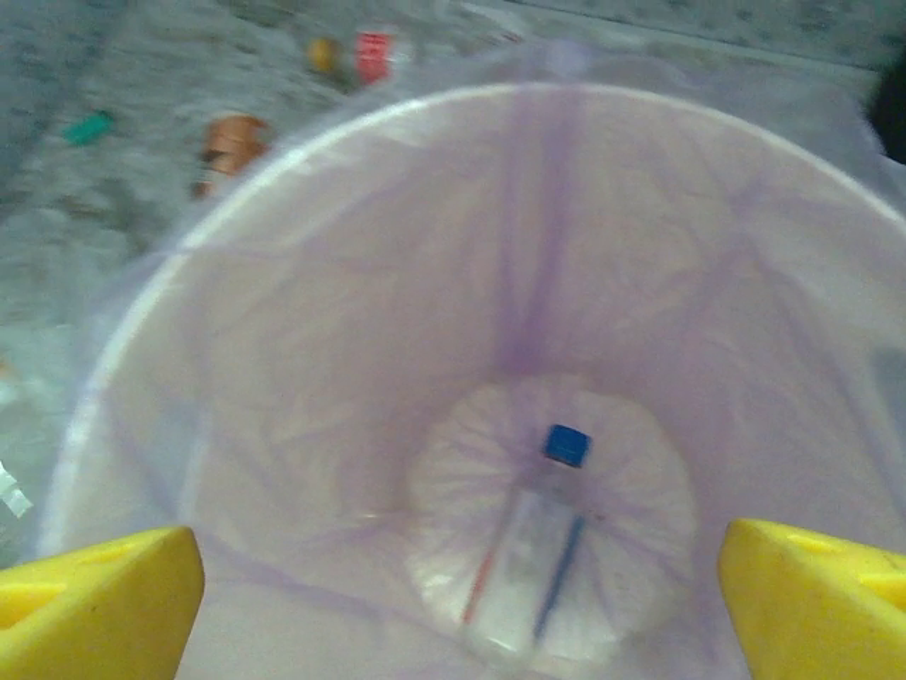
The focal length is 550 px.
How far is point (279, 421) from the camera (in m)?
0.28
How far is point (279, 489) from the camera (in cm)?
29.1
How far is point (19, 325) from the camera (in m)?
0.58
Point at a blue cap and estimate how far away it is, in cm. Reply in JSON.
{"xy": [568, 446], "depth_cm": 38.4}
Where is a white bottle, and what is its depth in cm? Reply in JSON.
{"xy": [524, 573], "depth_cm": 40.7}
